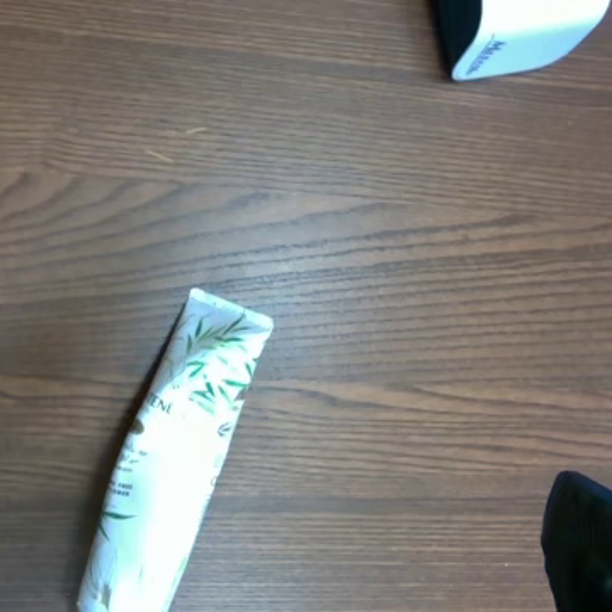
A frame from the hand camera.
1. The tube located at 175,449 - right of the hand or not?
no
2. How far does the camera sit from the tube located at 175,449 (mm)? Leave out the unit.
293
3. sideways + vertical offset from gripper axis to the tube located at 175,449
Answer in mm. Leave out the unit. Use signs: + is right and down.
[-36, 124]
